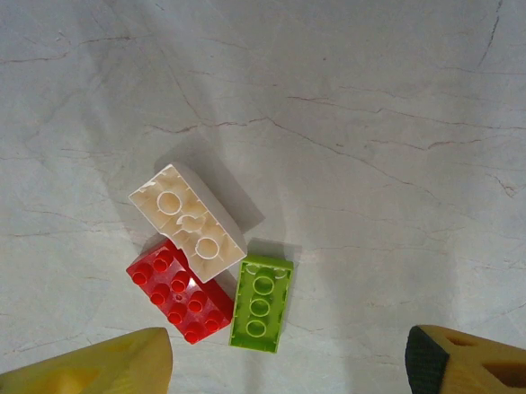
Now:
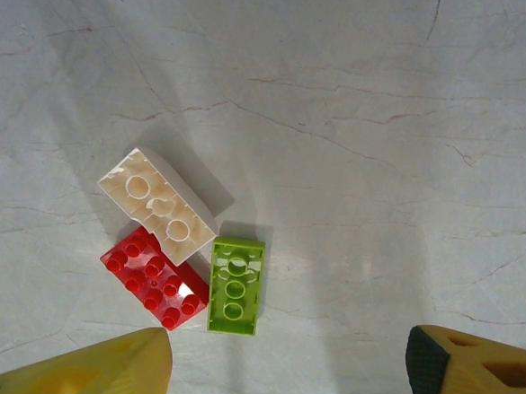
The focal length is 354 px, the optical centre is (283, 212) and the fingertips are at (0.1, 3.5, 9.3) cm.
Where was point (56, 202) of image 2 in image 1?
[83, 209]
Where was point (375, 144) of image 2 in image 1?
[414, 170]
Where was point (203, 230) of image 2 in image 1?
[233, 248]
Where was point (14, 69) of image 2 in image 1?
[49, 74]
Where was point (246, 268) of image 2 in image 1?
[273, 287]
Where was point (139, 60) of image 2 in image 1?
[177, 71]
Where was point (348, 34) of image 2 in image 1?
[396, 56]
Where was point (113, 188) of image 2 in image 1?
[144, 201]
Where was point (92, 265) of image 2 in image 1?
[116, 273]
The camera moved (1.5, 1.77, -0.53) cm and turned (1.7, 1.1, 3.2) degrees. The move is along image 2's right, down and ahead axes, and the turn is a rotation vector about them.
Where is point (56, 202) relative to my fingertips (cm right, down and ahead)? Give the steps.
Match in image 1: (83, 209)
Lens distortion: small
With the camera's turn undone = (83, 209) rotated by (-1.7, -1.1, -3.2) degrees = (74, 231)
Disparity in y = 231 - 202 = 29 px
Pixels from centre = 231 - 212 = 19 px
Depth = (focal length * move down - pixels from centre * move ahead) / disparity = (354 * 1.77 - 19 * (-0.53)) / 29 = (626.58 - (-10.07)) / 29 = 636.65 / 29 = 22.0 cm
Right of the camera: about -14.3 cm
Down from the camera: about -0.7 cm
Offset = (right, down, depth) - fingertips = (-14.3, -0.7, 22.0) - (0.1, 3.5, 9.3) = (-14.4, -4.2, 12.7) cm
Would closing now pinch that exact spot? no
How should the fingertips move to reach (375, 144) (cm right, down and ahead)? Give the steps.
Match in image 1: (414, 170)
Lens distortion: small
With the camera's turn undone = (414, 170) rotated by (-1.7, -1.1, -3.2) degrees = (404, 174)
Disparity in y = 174 - 144 = 30 px
Pixels from centre = 174 - 212 = -38 px
Depth = (focal length * move down - pixels from centre * move ahead) / disparity = (354 * 1.77 - (-38) * (-0.53)) / 30 = (626.58 - 20.14) / 30 = 606.44 / 30 = 20.2 cm
Right of the camera = (x - centre x) * depth / focal length = (375 - 283) * 20.2 / 354 = 5.2 cm
Down from the camera = (y - centre y) * depth / focal length = (144 - 212) * 20.2 / 354 = -3.9 cm
Offset = (right, down, depth) - fingertips = (5.2, -3.9, 20.2) - (0.1, 3.5, 9.3) = (5.1, -7.4, 10.9) cm
Would closing now pinch that exact spot? no
